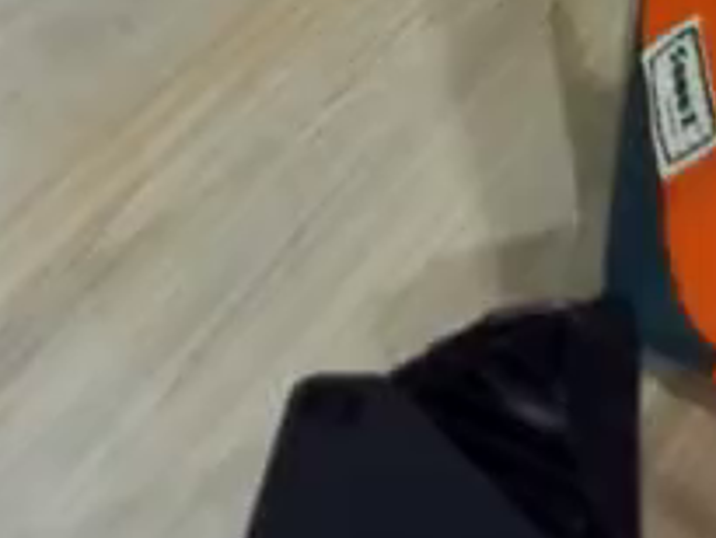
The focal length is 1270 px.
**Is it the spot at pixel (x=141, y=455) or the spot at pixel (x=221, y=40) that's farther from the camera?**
spot at pixel (x=221, y=40)

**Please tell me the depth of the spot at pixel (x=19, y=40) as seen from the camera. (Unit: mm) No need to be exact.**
369

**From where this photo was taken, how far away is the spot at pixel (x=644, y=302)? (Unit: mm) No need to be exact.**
298

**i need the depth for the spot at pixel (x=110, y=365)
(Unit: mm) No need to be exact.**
316

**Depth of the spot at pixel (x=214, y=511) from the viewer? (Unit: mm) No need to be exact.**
296

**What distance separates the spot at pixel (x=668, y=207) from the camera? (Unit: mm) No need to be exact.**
292

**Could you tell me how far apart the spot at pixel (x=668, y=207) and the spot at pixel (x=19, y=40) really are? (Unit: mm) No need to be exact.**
184

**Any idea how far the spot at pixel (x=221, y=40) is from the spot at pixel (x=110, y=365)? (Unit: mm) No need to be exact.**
101

